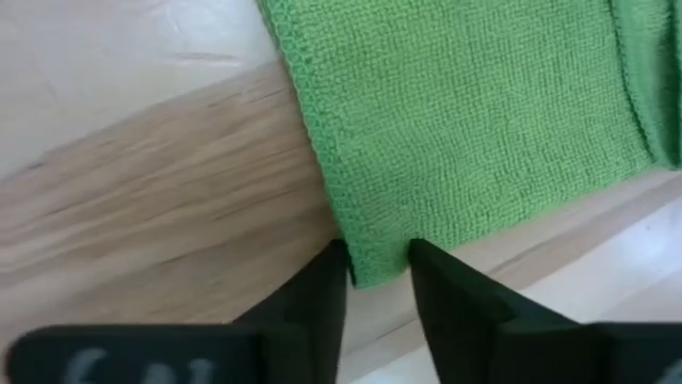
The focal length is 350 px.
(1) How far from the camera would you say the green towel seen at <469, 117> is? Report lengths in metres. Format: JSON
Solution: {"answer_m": 0.10}
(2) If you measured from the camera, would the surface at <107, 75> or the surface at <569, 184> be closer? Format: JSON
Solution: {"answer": "surface at <107, 75>"}
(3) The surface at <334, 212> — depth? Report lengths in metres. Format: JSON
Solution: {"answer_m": 0.09}
